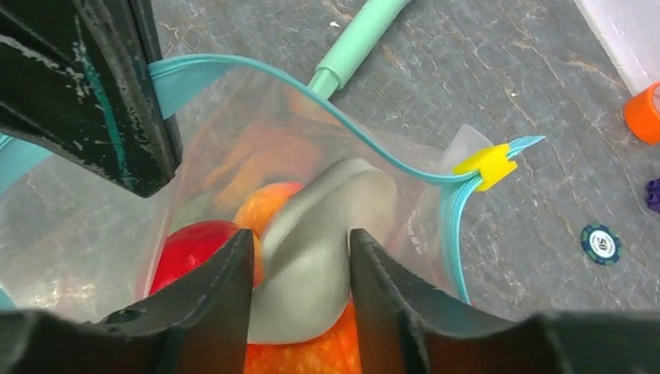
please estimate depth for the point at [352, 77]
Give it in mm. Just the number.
424
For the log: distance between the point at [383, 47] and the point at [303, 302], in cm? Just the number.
36.2
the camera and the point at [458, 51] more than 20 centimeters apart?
yep
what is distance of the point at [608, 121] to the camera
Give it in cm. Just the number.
47.3
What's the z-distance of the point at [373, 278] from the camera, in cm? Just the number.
10.1
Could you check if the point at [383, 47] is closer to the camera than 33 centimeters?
nope
